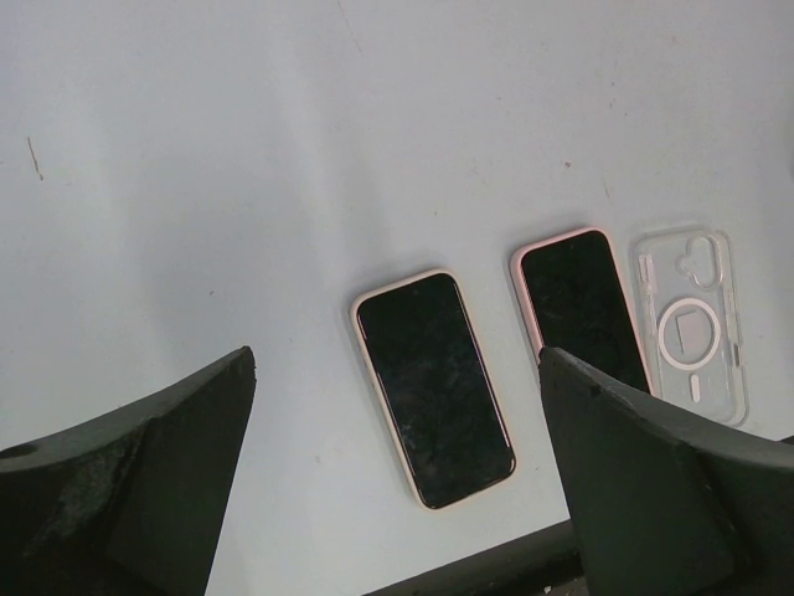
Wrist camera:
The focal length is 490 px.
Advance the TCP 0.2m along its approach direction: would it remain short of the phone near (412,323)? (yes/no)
no
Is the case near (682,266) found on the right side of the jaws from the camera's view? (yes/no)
yes
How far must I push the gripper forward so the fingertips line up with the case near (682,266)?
The case near (682,266): 0.169m.
